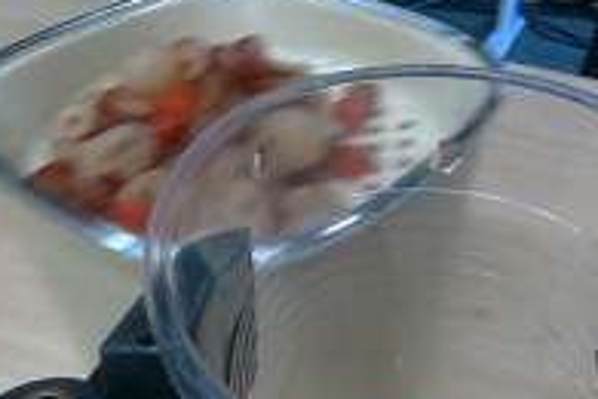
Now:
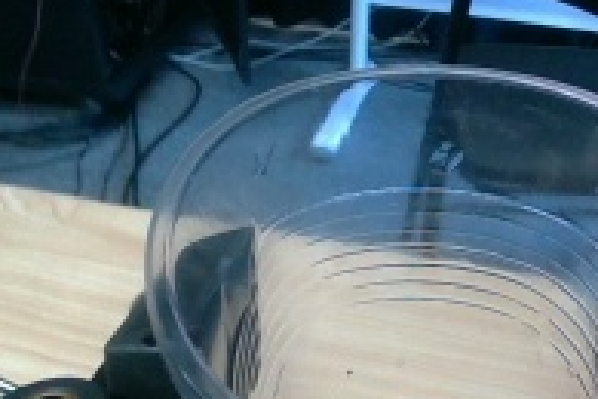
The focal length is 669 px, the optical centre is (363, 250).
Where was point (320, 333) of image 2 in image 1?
moved
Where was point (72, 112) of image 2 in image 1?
hidden
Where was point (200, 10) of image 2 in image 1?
out of view
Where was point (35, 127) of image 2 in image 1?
hidden
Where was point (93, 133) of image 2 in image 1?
hidden
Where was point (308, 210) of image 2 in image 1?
moved
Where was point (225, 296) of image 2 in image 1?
on the gripper
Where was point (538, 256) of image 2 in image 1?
moved
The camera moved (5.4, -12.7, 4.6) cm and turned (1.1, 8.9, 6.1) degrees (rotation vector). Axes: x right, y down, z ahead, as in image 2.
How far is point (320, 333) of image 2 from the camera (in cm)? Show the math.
Match in image 1: it moved, so can't triangulate
Estimated depth ~ 13.3 cm
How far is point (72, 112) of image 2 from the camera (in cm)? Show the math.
Match in image 1: hidden, so can't triangulate
Estimated depth ~ 175.9 cm
